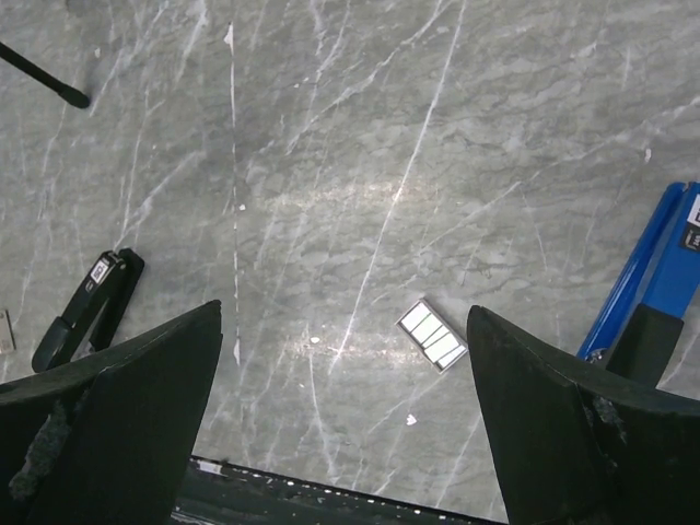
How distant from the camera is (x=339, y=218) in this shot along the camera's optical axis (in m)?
0.373

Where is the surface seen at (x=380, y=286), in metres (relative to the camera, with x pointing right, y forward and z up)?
(0.019, 0.362, -0.022)

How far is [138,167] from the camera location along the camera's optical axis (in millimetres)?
454

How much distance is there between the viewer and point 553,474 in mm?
82

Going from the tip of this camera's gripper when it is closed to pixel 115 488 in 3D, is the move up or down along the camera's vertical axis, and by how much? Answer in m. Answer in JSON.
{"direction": "down", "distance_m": 0.027}

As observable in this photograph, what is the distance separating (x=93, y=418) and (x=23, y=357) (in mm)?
601

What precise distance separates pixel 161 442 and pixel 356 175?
0.948 ft

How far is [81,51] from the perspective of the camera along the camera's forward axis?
1.565 ft

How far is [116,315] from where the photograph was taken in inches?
18.44

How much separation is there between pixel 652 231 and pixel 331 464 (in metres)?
0.317

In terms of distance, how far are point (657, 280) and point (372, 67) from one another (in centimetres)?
26.0

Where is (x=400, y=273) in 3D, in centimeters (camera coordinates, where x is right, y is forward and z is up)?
(3.5, 35.5, -1.1)

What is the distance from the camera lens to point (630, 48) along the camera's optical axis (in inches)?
11.39

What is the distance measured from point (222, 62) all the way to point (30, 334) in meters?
0.416

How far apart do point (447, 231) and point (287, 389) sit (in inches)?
8.15

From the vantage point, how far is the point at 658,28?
0.283m

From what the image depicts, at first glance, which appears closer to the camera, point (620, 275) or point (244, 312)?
point (620, 275)

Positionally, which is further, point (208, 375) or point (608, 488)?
point (208, 375)

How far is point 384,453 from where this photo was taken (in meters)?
0.367

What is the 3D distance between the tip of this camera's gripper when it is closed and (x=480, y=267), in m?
0.208

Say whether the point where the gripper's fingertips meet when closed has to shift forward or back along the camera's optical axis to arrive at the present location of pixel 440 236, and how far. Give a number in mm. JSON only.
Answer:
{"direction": "forward", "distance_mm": 193}

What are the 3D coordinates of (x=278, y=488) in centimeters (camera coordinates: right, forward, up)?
(-7.6, 40.7, -21.7)

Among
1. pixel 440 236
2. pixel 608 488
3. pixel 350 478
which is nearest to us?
pixel 608 488

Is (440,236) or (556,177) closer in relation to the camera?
(556,177)

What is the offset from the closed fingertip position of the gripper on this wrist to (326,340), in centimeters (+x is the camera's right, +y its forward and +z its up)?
(-2.3, 23.3, -5.3)

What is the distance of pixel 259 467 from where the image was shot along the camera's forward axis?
1.363 feet

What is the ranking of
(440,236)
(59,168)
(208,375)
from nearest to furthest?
1. (208,375)
2. (440,236)
3. (59,168)
